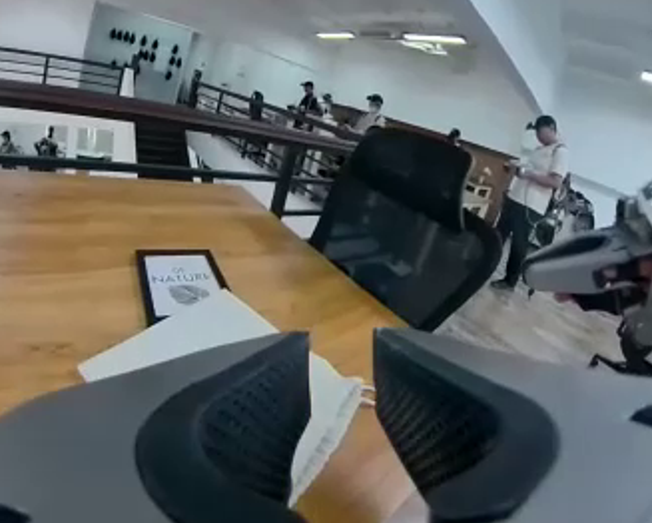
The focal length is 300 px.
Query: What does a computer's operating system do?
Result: It manages the hardware and lets other programs run and share the computer's resources.
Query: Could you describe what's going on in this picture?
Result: A two-jawed gripper points toward a desk holding a pale, flat cloth-like item and a small black-framed print. A black mesh office chair stands beside the desk. Several people, some in caps, are in the large room beyond, and there are dark railings and a staircase.
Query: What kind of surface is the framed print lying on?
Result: A wooden tabletop
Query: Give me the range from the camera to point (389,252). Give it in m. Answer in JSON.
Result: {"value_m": 0.72}
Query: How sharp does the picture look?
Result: It is somewhat soft and grainy, with little fine detail in the background.
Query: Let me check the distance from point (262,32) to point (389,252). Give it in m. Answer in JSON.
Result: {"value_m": 6.64}
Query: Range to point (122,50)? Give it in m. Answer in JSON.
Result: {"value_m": 4.28}
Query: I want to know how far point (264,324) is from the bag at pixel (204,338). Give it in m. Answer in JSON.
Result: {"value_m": 0.10}
